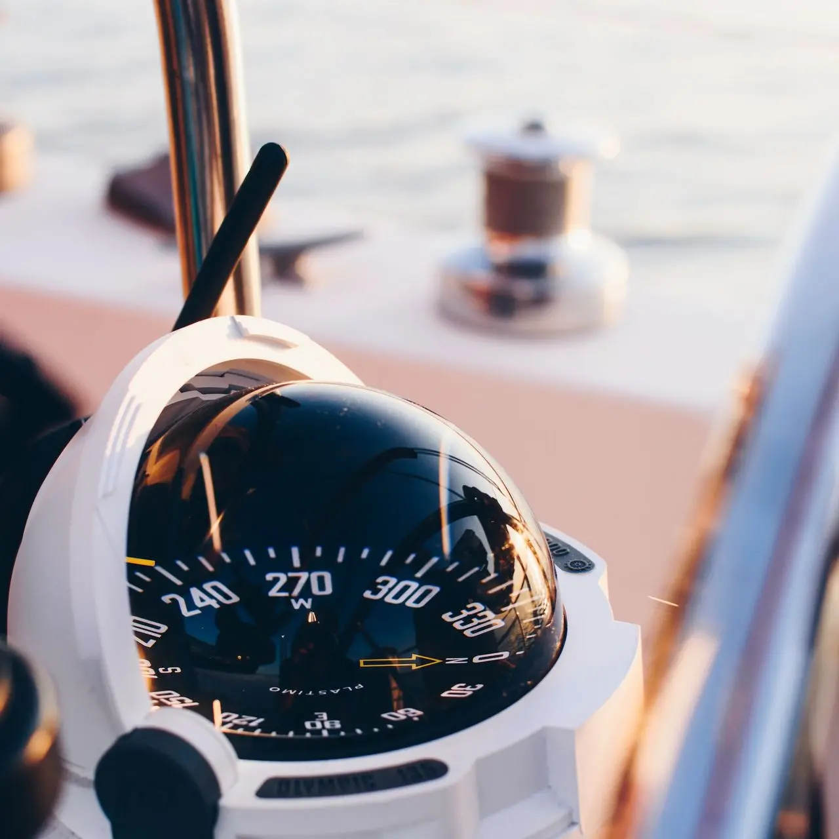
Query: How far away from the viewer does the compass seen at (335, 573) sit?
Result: 453 mm
